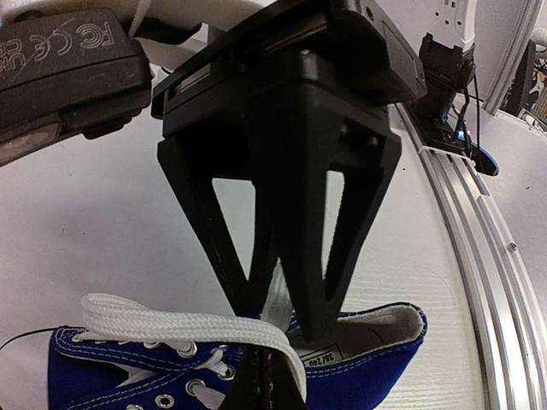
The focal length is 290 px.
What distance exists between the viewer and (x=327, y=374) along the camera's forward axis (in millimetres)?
128

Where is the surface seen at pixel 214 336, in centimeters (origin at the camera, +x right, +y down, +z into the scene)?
(-1.4, 3.8, 7.4)

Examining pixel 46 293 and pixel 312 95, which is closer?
pixel 312 95

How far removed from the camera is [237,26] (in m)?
0.082

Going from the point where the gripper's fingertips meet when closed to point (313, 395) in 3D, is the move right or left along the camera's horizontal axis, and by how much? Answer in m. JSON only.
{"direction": "right", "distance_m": 0.023}

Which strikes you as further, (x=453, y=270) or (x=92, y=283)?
(x=453, y=270)

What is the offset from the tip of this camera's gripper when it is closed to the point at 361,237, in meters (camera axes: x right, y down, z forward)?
(0.034, -0.038, 0.007)

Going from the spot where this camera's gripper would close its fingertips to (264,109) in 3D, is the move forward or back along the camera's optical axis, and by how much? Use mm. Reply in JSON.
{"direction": "back", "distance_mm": 23}

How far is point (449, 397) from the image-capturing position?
5.91 inches

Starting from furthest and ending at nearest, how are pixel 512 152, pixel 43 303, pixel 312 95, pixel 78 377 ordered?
pixel 512 152, pixel 43 303, pixel 78 377, pixel 312 95

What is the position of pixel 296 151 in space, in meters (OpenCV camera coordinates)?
(0.007, -0.011, 0.069)

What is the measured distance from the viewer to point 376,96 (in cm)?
8.7

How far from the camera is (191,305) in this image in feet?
0.634

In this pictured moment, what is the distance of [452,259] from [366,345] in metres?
0.165

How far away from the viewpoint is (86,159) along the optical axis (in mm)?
293

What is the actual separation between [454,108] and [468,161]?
0.373 feet

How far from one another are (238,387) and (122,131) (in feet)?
1.164

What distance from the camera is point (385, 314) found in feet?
0.443

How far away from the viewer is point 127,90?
0.241ft

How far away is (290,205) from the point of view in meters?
0.075

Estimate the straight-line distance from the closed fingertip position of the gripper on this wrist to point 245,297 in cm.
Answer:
2.9

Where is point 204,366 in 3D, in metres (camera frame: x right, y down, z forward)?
(-0.029, 0.079, 0.120)

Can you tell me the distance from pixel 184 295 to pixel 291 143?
0.167 metres

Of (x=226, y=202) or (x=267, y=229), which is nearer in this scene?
(x=267, y=229)

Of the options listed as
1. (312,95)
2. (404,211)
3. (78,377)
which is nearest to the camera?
(312,95)

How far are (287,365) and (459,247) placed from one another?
260 millimetres
